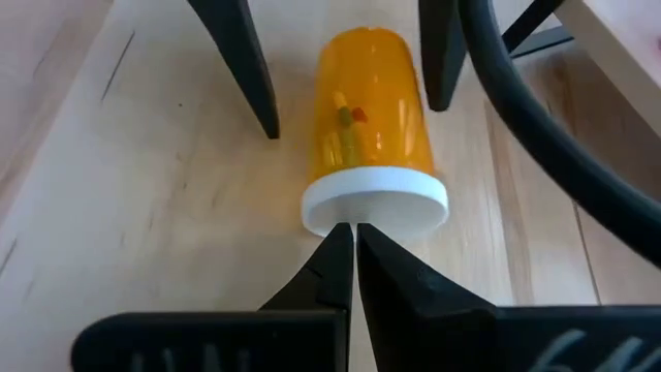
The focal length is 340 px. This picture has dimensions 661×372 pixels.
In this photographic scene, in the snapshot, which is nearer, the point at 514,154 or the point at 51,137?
the point at 51,137

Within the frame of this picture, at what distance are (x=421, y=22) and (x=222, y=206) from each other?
101mm

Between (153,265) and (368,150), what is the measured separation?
75 mm

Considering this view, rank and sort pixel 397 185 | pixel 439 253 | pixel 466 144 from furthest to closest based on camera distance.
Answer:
pixel 466 144 > pixel 439 253 > pixel 397 185

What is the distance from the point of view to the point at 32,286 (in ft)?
0.31

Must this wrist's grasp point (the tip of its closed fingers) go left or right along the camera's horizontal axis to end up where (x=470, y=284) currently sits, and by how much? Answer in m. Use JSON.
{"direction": "right", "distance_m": 0.046}

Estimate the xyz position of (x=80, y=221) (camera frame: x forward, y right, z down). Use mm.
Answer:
(103, -77, 12)

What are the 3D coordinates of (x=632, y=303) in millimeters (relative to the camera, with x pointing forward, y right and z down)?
(149, 137, 54)

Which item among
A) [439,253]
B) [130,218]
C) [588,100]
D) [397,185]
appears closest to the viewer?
[397,185]

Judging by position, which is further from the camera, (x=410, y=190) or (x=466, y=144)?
(x=466, y=144)

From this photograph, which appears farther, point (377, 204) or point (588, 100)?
point (588, 100)

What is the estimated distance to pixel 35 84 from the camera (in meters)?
0.12

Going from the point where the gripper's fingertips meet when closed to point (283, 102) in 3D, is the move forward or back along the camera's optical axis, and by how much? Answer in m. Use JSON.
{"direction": "forward", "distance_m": 0.032}

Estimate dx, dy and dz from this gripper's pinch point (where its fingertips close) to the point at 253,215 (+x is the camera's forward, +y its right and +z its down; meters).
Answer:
(0.009, -0.037, -0.007)

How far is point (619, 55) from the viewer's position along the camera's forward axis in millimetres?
147

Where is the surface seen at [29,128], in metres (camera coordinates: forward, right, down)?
(0.109, -0.098, -0.018)

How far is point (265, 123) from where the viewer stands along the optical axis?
0.12 metres

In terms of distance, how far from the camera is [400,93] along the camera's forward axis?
0.342 feet

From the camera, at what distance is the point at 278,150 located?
13.1 centimetres

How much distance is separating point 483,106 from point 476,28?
12.3 centimetres

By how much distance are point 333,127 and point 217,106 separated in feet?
0.18

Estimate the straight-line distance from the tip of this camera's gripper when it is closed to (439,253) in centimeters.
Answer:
4.2

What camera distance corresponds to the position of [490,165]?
0.520 feet

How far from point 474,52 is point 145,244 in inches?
4.14

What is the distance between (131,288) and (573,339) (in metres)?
0.11

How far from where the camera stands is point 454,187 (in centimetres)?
14.8

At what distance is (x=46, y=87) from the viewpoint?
0.12 metres
